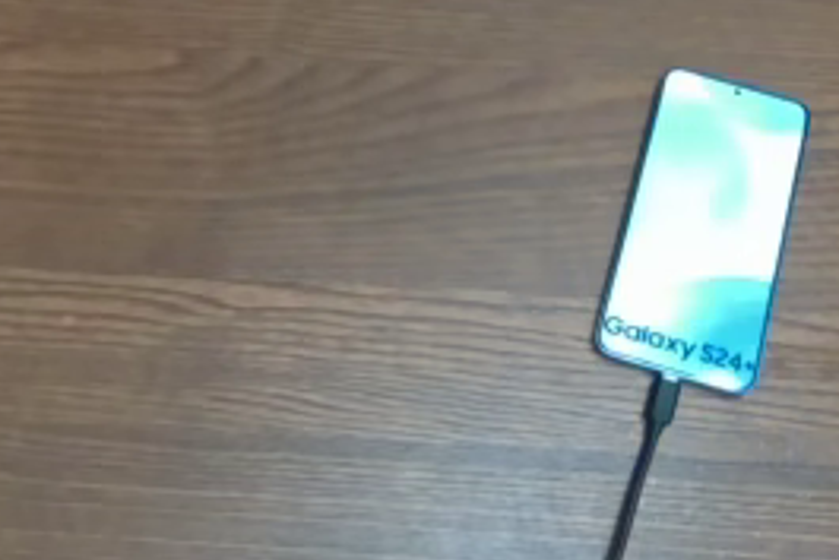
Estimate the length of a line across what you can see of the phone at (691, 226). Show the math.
Physical size: about 7.3 cm
Edge pixels: (629, 210), (779, 249)
Size in pixels = sqrt((779 - 629)^2 + (249 - 210)^2) = 155 px
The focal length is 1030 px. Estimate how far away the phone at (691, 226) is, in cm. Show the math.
Distance from the camera = focal length * physical size / size in pixels = 1030 * 7.3 / 155 = 48.5 cm
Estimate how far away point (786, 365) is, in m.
0.478
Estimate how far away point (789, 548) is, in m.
0.452
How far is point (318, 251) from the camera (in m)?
0.485
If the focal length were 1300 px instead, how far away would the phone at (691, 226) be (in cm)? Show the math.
Distance from the camera = focal length * physical size / size in pixels = 1300 * 7.3 / 155 = 61.2 cm
